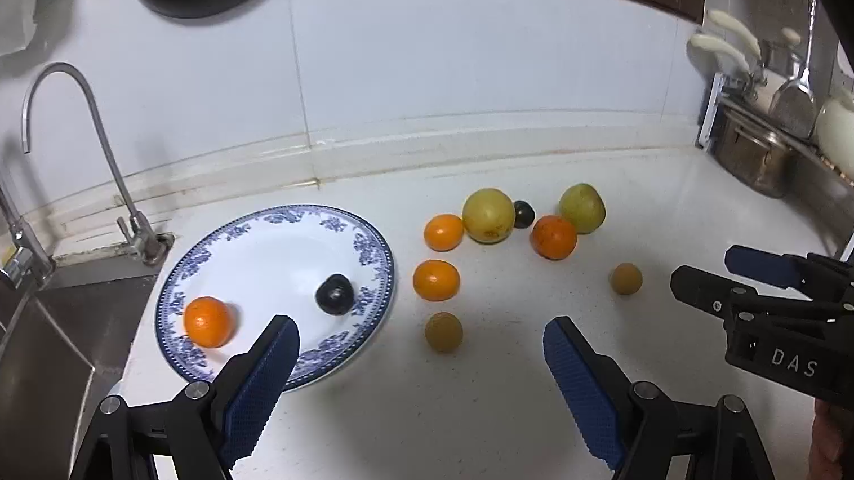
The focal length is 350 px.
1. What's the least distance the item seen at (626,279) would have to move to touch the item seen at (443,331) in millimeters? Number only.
139
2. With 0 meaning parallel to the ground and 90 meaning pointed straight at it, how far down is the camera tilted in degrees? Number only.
39
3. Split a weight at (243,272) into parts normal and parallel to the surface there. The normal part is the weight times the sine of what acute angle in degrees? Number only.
89
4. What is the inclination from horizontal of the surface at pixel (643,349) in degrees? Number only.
0
